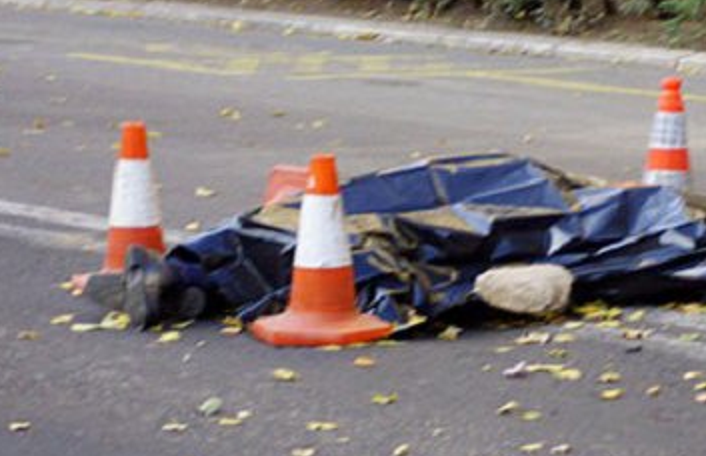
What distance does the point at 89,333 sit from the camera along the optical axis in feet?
25.8

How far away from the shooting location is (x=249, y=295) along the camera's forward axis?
316 inches

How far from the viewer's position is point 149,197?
844 centimetres

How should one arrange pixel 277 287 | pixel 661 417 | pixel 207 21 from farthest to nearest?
1. pixel 207 21
2. pixel 277 287
3. pixel 661 417

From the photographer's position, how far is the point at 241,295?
8.03m

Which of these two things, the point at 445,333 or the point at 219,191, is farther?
the point at 219,191

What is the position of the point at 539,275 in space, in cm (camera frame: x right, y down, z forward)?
(64, 16, 795)

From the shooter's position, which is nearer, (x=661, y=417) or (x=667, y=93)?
(x=661, y=417)

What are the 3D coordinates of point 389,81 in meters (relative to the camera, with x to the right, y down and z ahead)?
(0.23, -0.93, 14.79)

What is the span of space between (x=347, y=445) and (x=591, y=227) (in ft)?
6.81

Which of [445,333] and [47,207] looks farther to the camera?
[47,207]

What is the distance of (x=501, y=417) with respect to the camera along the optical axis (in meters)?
6.80

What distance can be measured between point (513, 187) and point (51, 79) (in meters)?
6.76

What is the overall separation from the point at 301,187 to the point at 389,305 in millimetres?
1086

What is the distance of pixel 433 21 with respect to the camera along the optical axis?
18037mm

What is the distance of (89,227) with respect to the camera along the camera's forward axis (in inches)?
380

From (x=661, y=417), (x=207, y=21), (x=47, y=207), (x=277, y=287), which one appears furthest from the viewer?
(x=207, y=21)

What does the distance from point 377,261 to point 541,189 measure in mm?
796

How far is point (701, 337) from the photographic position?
25.3ft

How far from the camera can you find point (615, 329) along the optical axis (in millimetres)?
7857

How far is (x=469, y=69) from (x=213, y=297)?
7.76m

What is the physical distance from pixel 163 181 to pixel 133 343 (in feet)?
10.5

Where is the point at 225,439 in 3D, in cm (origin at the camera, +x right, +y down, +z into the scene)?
(-36, 60, 660)
